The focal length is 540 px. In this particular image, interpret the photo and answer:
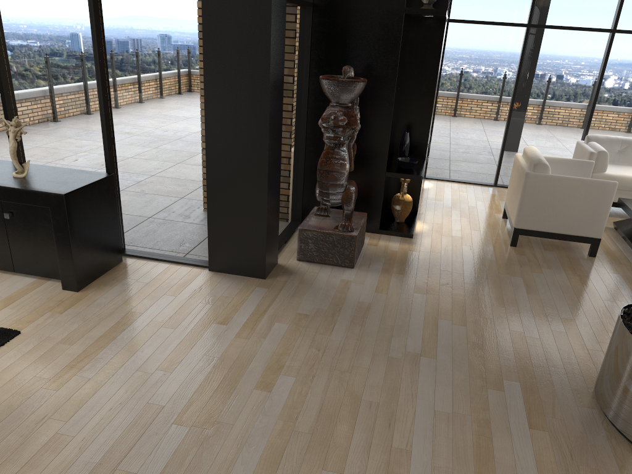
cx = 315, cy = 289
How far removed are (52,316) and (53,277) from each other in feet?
1.81

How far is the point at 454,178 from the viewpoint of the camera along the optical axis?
7725 mm

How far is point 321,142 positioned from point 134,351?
9.49 feet

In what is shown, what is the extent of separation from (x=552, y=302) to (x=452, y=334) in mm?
1122

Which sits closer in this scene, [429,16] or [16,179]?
[16,179]

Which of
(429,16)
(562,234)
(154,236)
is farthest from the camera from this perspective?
(562,234)

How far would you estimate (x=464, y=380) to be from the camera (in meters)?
3.28

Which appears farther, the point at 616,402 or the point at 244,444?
the point at 616,402

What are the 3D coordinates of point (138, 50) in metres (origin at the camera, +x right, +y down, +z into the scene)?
(-1.29, -1.73, 3.96)

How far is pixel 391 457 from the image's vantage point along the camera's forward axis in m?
2.65

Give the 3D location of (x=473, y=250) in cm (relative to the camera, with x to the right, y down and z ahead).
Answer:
(153, -38, 529)

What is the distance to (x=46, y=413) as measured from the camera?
2790mm

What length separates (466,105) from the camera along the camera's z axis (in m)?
7.30

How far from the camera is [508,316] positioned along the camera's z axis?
4.07 metres

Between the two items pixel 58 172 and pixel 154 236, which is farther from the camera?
pixel 154 236

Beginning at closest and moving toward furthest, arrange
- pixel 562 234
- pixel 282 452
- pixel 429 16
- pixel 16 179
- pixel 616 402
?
pixel 282 452, pixel 616 402, pixel 16 179, pixel 429 16, pixel 562 234

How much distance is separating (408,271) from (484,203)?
2628 mm

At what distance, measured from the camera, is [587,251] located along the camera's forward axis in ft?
17.9

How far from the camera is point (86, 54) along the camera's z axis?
4051mm

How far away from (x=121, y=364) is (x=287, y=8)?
2.99m

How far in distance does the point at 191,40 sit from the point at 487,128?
477cm

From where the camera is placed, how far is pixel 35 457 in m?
2.51

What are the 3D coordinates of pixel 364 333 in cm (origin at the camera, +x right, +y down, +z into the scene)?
(33, 30, 372)
